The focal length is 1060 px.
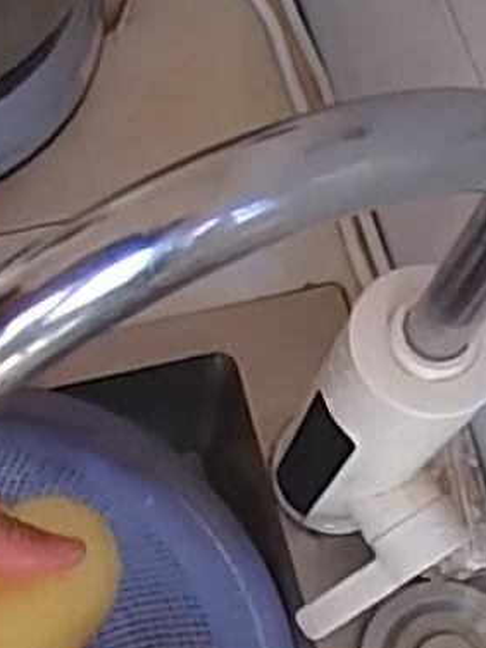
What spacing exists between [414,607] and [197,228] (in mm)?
382

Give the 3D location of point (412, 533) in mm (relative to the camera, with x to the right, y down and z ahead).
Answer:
(76, 93, 472)

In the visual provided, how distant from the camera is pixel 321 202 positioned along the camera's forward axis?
20.4 centimetres

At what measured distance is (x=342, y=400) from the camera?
1.326 feet

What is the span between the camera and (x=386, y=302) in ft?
1.255

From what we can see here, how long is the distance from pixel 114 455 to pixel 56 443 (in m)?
0.034

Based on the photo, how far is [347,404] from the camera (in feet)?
1.319

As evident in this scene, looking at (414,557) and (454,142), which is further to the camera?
(414,557)

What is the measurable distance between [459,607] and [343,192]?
367mm

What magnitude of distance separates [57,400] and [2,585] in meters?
0.155

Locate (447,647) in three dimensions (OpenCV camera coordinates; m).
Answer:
(0.100, 0.159, 0.518)

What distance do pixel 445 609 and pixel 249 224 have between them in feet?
1.234

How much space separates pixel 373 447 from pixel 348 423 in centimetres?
1.8

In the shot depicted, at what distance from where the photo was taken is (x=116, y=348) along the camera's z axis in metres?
0.579

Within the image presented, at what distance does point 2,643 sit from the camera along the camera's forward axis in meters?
0.423

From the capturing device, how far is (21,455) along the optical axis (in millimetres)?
592

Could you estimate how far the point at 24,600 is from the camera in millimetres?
427

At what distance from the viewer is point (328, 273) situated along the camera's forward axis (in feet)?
1.951

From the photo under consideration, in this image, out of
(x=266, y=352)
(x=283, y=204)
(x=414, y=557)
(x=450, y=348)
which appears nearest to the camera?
(x=283, y=204)

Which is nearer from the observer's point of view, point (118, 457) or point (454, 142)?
point (454, 142)

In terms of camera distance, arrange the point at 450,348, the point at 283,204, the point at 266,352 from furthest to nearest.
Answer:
the point at 266,352
the point at 450,348
the point at 283,204

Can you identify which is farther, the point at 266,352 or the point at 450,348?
the point at 266,352

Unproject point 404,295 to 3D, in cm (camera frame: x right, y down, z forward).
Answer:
(5.7, -1.0, 38.2)
